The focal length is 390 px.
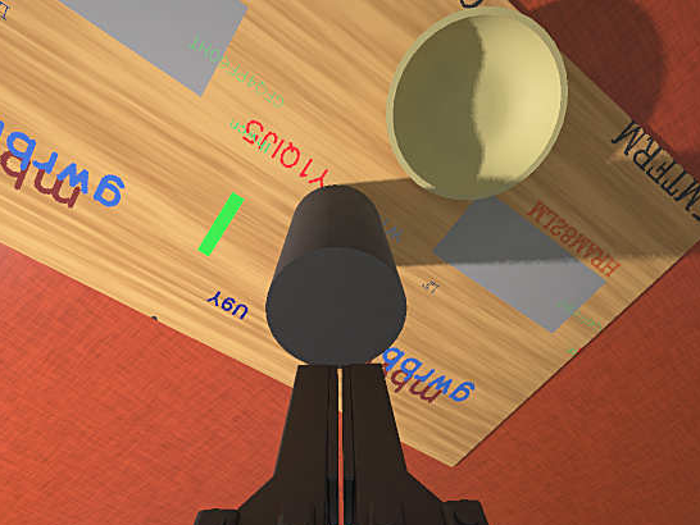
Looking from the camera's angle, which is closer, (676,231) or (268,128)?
(268,128)

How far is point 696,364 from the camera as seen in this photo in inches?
10.50

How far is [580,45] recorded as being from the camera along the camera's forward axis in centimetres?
18.0

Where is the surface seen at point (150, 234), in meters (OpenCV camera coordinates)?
(-0.108, -0.015, 0.211)

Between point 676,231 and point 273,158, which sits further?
point 676,231

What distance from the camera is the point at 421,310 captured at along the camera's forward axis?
0.779 feet

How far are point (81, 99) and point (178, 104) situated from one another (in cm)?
4.5

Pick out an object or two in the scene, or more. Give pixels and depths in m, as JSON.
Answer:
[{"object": "cylinder", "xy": [336, 282], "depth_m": 0.131}, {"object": "bowl", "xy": [477, 103], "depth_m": 0.184}]

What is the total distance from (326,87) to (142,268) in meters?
0.141

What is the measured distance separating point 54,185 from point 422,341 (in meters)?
0.221

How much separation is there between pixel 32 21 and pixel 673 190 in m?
0.327

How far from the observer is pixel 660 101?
0.632 ft

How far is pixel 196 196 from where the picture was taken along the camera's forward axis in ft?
0.666

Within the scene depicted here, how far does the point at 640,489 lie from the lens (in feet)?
1.050

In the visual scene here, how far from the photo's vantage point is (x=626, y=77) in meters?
0.187

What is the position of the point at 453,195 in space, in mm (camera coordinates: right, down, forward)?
(49, -32, 183)

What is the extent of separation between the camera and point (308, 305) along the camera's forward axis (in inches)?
5.28
